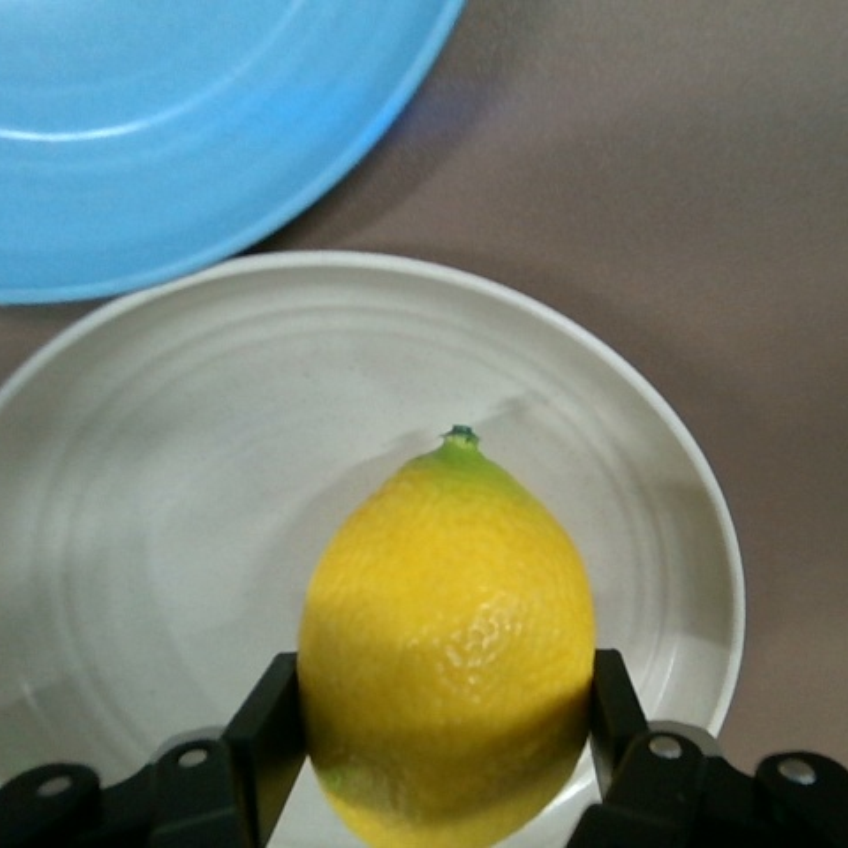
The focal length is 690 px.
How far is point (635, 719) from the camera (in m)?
0.124
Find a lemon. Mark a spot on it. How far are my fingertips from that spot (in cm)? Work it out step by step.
Where the fingertips would meet: at (448, 675), depth ≈ 16.4 cm
Lemon: at (447, 640), depth ≈ 12.7 cm
Forward = object depth − fingertip depth = 12.7 − 16.4 = -3.7 cm
Right of the fingertips ≈ 0.2 cm
Down from the fingertips ≈ -2.0 cm
Straight-line distance = √(forward² + right² + down²) = √((-3.7)² + 0.2² + (-2.0)²) = 4.2 cm
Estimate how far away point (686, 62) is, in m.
0.145
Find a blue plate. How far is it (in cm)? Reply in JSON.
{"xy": [119, 142], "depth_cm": 13.3}
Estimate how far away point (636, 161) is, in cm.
15.3
